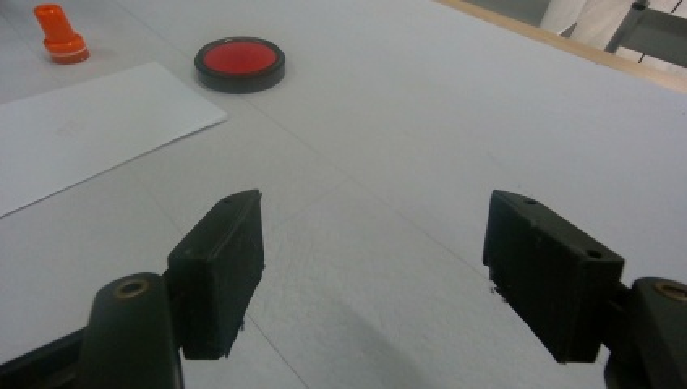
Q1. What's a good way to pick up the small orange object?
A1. Grip its sides gently, keeping it upright.

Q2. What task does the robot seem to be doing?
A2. It's not clear, but the open, empty gripper may be getting ready to reach for something on the table.

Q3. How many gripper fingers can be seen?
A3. Two gripper fingers can be seen.

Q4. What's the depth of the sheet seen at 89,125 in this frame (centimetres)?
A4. About 22.3 centimeters.

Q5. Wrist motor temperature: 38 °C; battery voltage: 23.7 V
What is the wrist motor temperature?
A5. The wrist motor temperature is 38 °C.

